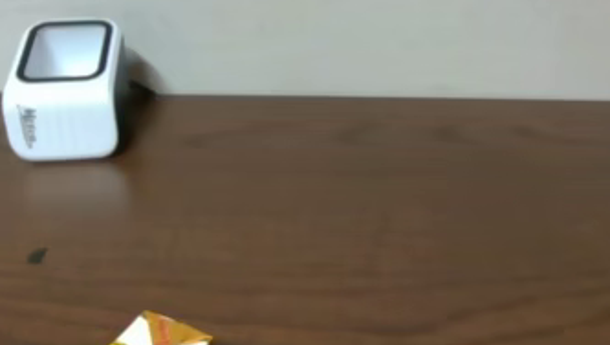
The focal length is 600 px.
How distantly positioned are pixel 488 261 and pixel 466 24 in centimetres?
28.2

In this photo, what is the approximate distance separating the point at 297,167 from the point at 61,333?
0.222 metres

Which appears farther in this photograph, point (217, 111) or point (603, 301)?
point (217, 111)

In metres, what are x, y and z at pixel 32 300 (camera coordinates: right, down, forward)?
(-0.161, 0.076, 0.355)

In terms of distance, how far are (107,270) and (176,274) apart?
0.146 feet

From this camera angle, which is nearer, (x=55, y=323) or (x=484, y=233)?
(x=55, y=323)

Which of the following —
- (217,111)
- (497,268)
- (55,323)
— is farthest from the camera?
(217,111)

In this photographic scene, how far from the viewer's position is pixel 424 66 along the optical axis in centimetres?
59.7

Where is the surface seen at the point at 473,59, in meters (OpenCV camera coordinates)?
(0.169, -0.112, 0.590)

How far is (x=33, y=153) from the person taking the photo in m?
0.494

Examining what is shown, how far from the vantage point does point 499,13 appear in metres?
0.566

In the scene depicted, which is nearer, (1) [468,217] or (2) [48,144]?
(1) [468,217]

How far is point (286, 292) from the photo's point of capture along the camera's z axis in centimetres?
35.6

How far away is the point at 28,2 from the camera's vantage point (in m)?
0.589

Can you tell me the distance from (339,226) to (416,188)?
0.259 feet

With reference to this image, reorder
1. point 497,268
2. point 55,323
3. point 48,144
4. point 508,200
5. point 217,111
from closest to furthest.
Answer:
point 55,323, point 497,268, point 508,200, point 48,144, point 217,111

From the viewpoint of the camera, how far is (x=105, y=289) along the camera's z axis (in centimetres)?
36.2

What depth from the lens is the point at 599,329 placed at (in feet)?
1.059

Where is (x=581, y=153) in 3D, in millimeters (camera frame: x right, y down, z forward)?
(237, -16, 499)

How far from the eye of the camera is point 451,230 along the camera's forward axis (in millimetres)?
407

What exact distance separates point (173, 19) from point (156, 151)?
0.151 metres

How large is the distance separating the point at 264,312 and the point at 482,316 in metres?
0.125

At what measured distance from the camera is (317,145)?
52.1 cm
